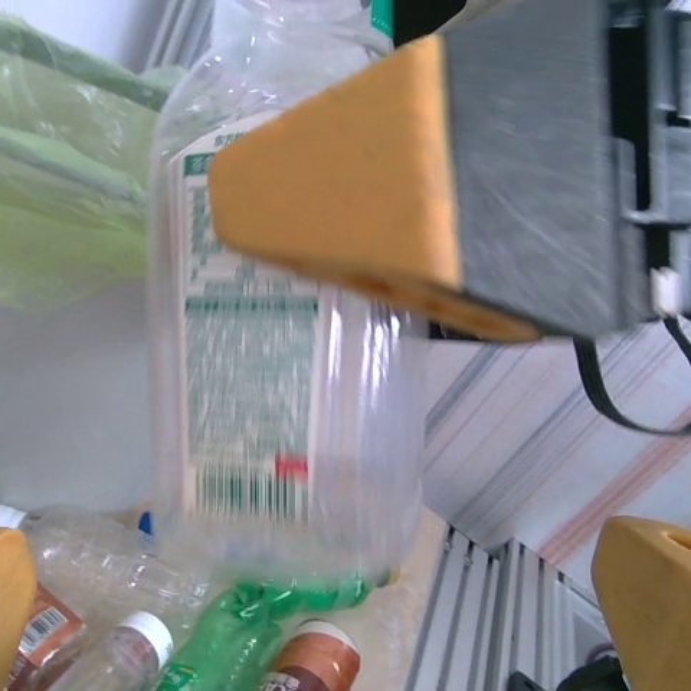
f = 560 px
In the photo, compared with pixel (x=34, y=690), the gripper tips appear higher.
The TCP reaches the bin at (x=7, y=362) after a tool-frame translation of 17.3 cm left, 8.0 cm down and 21.5 cm forward.
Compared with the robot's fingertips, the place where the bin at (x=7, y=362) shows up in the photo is higher.
